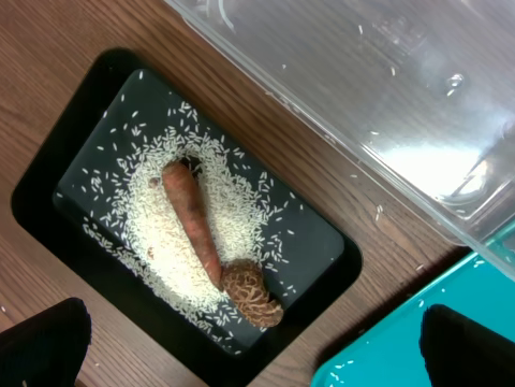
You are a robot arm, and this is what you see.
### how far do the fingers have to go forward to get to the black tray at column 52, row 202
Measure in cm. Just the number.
23.6

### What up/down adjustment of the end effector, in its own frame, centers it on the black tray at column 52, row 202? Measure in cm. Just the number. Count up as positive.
-8.7

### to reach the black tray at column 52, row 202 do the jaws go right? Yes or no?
no

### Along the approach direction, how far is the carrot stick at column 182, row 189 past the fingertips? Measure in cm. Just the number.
20.0

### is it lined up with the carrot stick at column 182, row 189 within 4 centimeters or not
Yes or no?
no

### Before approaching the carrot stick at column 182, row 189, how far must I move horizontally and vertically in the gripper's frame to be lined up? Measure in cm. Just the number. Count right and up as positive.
[-6.3, -5.6]

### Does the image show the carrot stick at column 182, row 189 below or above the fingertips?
above

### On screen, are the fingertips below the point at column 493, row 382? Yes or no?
no

